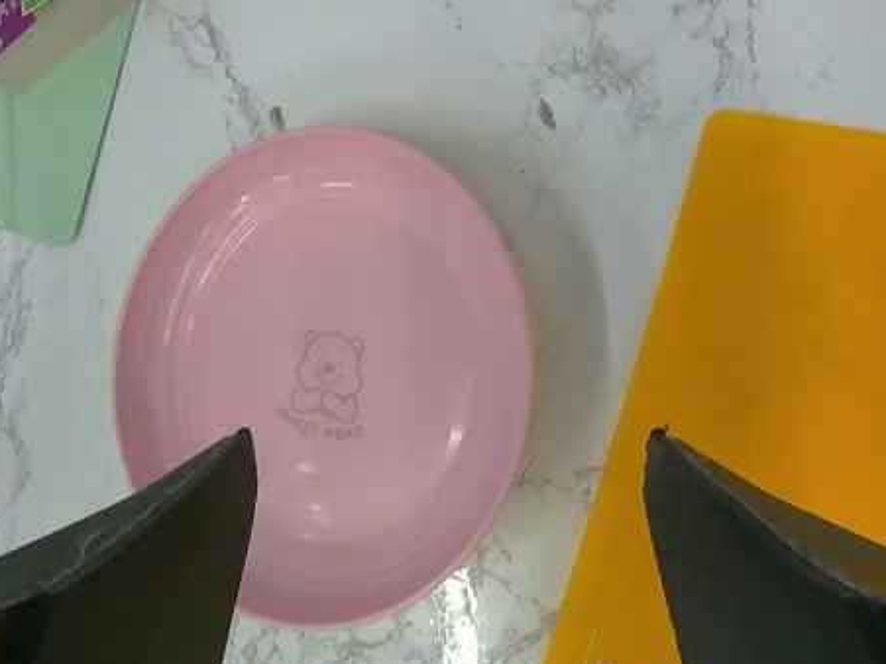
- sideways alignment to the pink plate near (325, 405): Left 5.5cm
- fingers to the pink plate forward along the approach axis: 11.8cm
